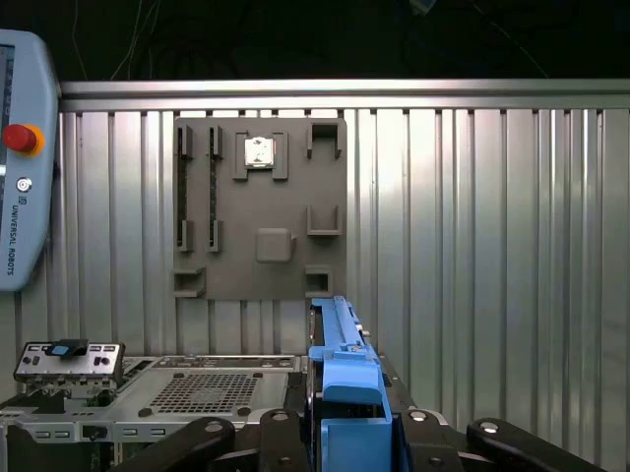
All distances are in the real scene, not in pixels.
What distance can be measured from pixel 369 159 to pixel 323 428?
396 millimetres

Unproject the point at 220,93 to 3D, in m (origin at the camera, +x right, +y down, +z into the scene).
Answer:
(-0.114, -0.179, 0.471)

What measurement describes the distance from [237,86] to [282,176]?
0.126 m

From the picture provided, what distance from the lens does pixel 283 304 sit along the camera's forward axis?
0.471 meters

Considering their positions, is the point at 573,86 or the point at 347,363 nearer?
the point at 347,363

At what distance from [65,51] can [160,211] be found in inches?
47.25

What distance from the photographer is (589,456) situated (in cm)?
48.1

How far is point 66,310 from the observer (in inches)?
18.59

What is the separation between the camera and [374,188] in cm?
47.2

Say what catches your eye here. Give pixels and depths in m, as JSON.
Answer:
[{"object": "disk", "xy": [340, 365], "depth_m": 0.126}, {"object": "grey holder plate", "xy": [261, 210], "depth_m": 0.462}, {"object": "control pendant", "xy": [20, 147], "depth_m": 0.415}]

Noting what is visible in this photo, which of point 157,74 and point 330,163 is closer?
point 330,163

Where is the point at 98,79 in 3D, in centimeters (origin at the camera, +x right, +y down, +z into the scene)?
(-72.1, -54.2, 128.5)

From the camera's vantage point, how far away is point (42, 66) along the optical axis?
0.433 metres

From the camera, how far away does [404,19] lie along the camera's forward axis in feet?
4.226

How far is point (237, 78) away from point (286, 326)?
1059 millimetres

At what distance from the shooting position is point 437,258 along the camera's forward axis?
18.68 inches

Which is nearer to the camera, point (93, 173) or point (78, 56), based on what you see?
point (93, 173)

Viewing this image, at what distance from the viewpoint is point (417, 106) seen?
0.471 m
